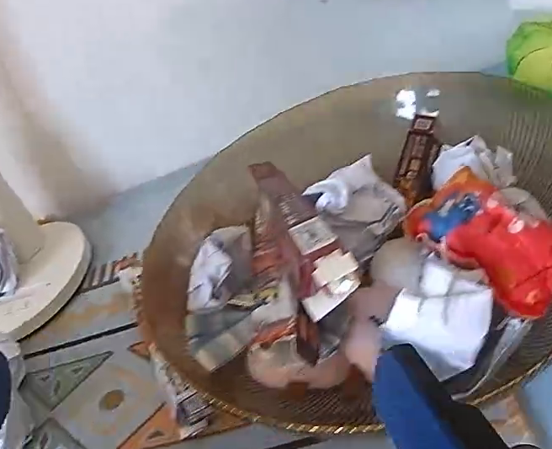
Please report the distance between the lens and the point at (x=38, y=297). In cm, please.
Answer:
Close to 40.1 centimetres.
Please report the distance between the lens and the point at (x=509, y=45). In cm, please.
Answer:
Close to 40.5 centimetres.
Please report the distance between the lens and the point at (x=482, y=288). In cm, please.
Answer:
Close to 20.0 centimetres.
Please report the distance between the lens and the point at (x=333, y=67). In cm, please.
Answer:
Close to 47.2 centimetres.
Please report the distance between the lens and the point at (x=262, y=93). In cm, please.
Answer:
Close to 47.9 centimetres.
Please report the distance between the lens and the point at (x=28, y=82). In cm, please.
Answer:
Close to 43.6 centimetres.
